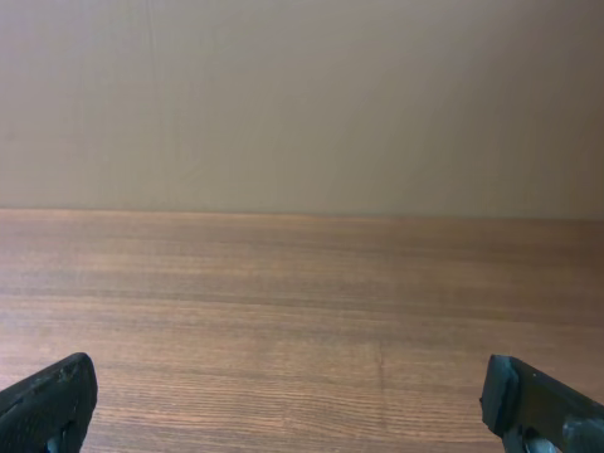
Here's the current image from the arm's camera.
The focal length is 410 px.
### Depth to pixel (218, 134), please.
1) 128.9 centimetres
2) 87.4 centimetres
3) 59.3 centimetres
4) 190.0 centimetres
3

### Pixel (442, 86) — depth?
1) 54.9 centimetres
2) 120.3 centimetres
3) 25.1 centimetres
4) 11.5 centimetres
1

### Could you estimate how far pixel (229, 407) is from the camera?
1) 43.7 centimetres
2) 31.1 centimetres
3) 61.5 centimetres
2

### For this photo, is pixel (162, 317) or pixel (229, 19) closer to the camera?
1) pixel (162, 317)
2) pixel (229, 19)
1

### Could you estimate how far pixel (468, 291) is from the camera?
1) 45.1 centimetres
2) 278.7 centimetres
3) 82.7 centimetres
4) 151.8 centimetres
1

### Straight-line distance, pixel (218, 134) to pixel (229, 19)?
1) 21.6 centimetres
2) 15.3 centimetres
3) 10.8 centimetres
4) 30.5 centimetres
2

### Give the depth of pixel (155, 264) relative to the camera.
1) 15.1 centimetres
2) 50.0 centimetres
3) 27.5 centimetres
2

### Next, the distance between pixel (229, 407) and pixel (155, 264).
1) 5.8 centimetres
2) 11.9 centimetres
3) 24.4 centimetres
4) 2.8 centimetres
3

